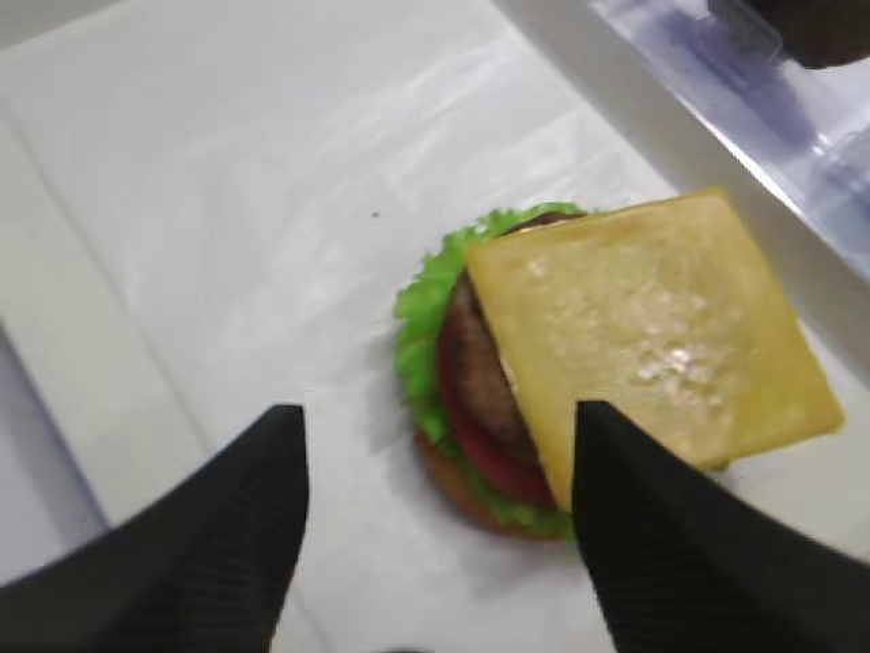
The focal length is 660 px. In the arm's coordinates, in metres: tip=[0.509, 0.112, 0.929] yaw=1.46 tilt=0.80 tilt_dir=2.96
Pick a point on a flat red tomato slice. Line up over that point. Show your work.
Flat red tomato slice: pixel (476, 442)
Spot straight below the gripper: (414, 514)
Offset right in the picture ≈ 0.016 m
Offset up in the picture ≈ 0.016 m
Picture right, in the arm's axes = (cos(yaw), sin(yaw)) = (cos(1.46), sin(1.46)) = (0.111, 0.994)
Picture up, in the arm's axes = (-sin(yaw), cos(yaw)) = (-0.994, 0.111)
Move = offset right * picture right + offset up * picture up = 0.016 * (0.111, 0.994) + 0.016 * (-0.994, 0.111) = (-0.014, 0.018) m
Target = tip + move = (0.509, 0.112) + (-0.014, 0.018) = (0.495, 0.130) m
Length of the move = sqrt((-0.014)^2 + 0.018^2) = 0.023 m
Lined up before the move (within 0.02 m)? 0.023 >= 0.02, so no
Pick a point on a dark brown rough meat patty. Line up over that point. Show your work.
Dark brown rough meat patty: pixel (480, 369)
Spot straight below the gripper: (414, 514)
Offset right in the picture ≈ 0.016 m
Offset up in the picture ≈ 0.035 m
Picture right, in the arm's axes = (cos(yaw), sin(yaw)) = (cos(1.46), sin(1.46)) = (0.111, 0.994)
Picture up, in the arm's axes = (-sin(yaw), cos(yaw)) = (-0.994, 0.111)
Move = offset right * picture right + offset up * picture up = 0.016 * (0.111, 0.994) + 0.035 * (-0.994, 0.111) = (-0.033, 0.020) m
Target = tip + move = (0.509, 0.112) + (-0.033, 0.020) = (0.476, 0.132) m
Length of the move = sqrt((-0.033)^2 + 0.020^2) = 0.039 m
Lined up before the move (within 0.02 m)? 0.039 >= 0.02, so no
